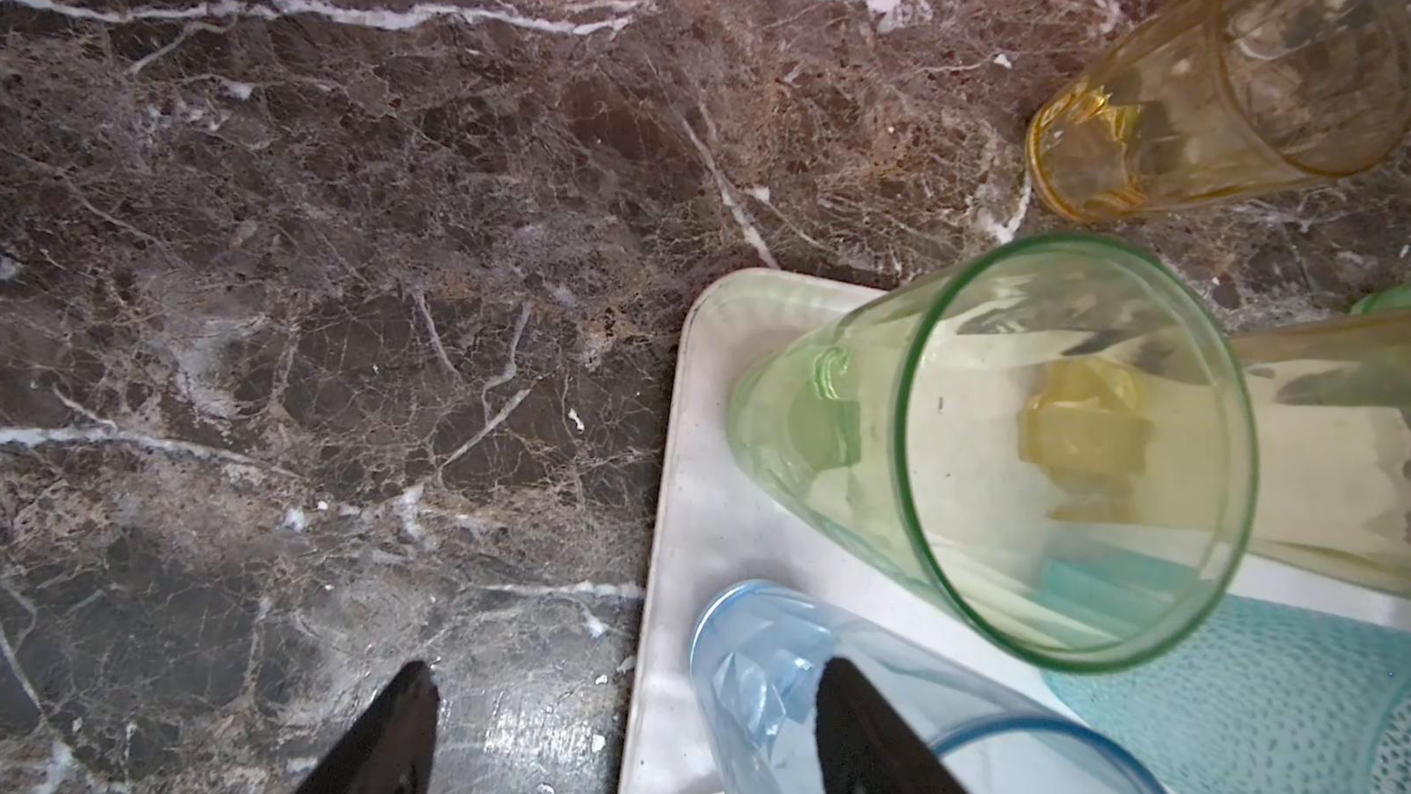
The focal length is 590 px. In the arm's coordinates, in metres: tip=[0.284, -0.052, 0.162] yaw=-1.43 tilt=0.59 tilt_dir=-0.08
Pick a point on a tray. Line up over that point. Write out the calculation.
Tray: pixel (728, 538)
Where the gripper would land: (561, 530)
Gap right in the picture ≈ 0.071 m
Gap up in the picture ≈ -0.004 m
Picture right, in the arm's axes = (cos(yaw), sin(yaw)) = (cos(-1.43), sin(-1.43)) = (0.140, -0.990)
Picture up, in the arm's axes = (-sin(yaw), cos(yaw)) = (0.990, 0.140)
Move = gap right × picture right + gap up × picture up = 0.071 × (0.140, -0.990) + (-0.004) × (0.990, 0.140) = (0.006, -0.071) m
New position = tip + move = (0.284, -0.052) + (0.006, -0.071) = (0.290, -0.123) m
Distance to move = √(0.006² + (-0.071)²) = 0.071 m
Lined up to begin with (within 0.02 m)? 0.071 ≥ 0.02, so no
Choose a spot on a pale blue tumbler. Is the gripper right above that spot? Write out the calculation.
Pale blue tumbler: pixel (1305, 720)
Where the gripper would land: (561, 530)
Gap right in the picture ≈ 0.206 m
Gap up in the picture ≈ -0.038 m
Picture right, in the arm's axes = (cos(yaw), sin(yaw)) = (cos(-1.43), sin(-1.43)) = (0.140, -0.990)
Picture up, in the arm's axes = (-sin(yaw), cos(yaw)) = (0.990, 0.140)
Move = gap right × picture right + gap up × picture up = 0.206 × (0.140, -0.990) + (-0.038) × (0.990, 0.140) = (-0.009, -0.209) m
New position = tip + move = (0.284, -0.052) + (-0.009, -0.209) = (0.275, -0.261) m
Distance to move = √((-0.009)² + (-0.209)²) = 0.209 m
Lined up (within 0.02 m)? 0.209 ≥ 0.02, so no
